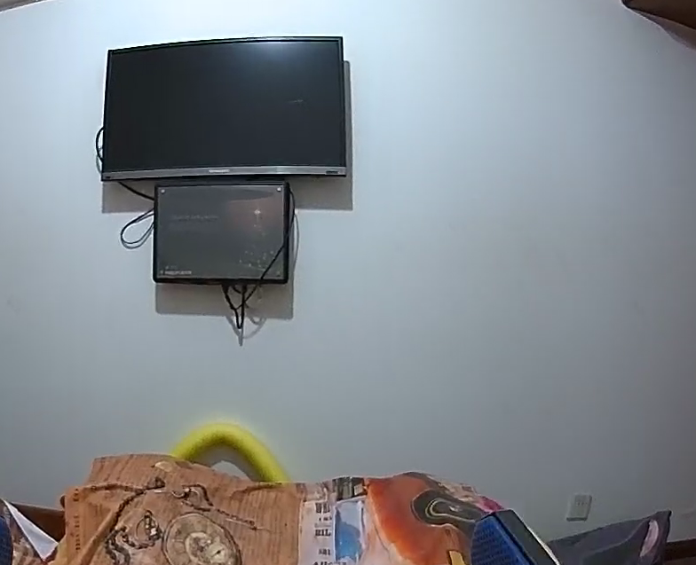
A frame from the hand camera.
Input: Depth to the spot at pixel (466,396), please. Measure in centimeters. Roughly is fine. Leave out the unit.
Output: 164
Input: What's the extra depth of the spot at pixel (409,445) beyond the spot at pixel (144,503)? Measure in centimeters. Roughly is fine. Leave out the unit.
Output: 88
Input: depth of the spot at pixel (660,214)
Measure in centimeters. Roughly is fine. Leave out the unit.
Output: 168
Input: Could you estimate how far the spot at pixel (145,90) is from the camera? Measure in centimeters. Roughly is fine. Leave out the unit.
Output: 151
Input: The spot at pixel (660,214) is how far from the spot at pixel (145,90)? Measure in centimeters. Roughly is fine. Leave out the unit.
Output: 171
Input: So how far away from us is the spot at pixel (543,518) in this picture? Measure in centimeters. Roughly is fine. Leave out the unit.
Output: 166
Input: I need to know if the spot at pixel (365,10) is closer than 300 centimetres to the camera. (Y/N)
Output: Y
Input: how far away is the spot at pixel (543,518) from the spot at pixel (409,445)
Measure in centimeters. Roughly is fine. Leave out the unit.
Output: 57
